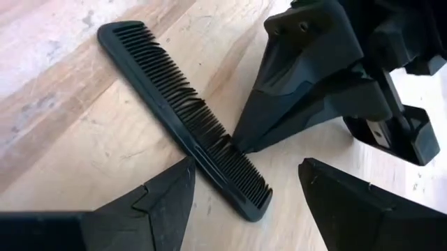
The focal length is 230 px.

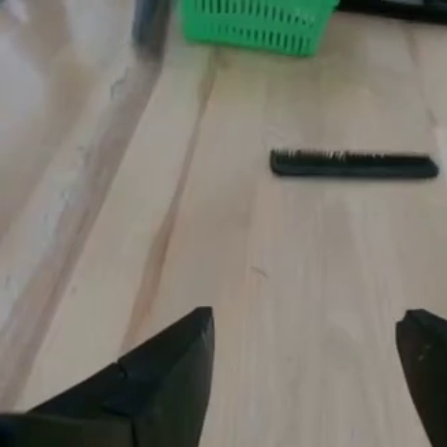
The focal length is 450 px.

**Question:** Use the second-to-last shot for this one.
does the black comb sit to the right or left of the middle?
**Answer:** Left.

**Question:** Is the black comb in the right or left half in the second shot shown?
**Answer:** Right.

